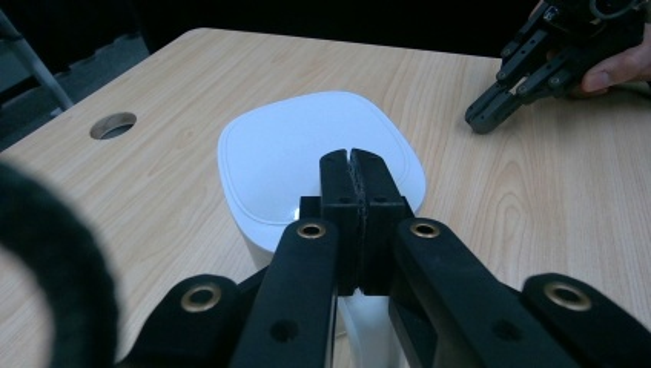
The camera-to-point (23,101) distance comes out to one hundred sixty-two centimetres.
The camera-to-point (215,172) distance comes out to thirty centimetres.
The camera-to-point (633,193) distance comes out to twenty-four centimetres.
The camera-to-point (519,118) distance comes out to thirty-two centimetres.
